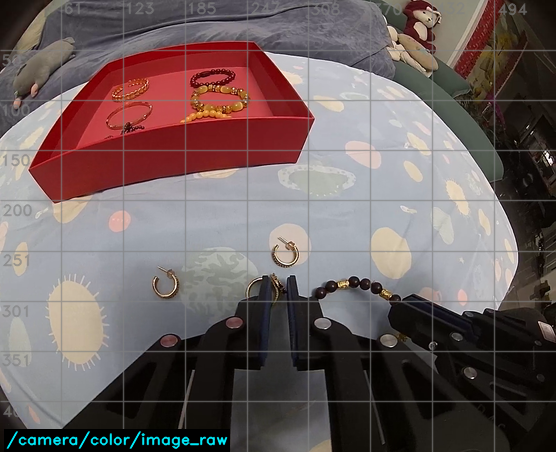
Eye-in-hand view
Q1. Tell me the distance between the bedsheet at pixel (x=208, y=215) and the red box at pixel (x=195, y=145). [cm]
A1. Roughly 5.0 centimetres.

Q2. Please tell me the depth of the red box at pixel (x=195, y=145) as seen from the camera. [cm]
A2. That's 13.4 centimetres.

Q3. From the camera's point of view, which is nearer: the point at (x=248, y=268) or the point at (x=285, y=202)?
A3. The point at (x=248, y=268) is the nearer one.

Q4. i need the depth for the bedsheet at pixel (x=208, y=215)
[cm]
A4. Somewhere near 14.4 centimetres.

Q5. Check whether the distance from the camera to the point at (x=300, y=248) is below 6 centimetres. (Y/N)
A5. N

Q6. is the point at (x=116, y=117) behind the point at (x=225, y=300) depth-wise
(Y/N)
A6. Y

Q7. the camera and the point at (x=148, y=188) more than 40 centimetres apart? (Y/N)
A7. N

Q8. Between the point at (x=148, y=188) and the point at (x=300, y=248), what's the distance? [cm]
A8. Roughly 12.5 centimetres in a straight line.

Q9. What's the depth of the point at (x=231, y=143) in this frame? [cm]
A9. Estimated at 14.3 centimetres.

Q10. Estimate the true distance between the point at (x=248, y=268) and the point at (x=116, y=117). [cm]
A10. Around 24.0 centimetres.

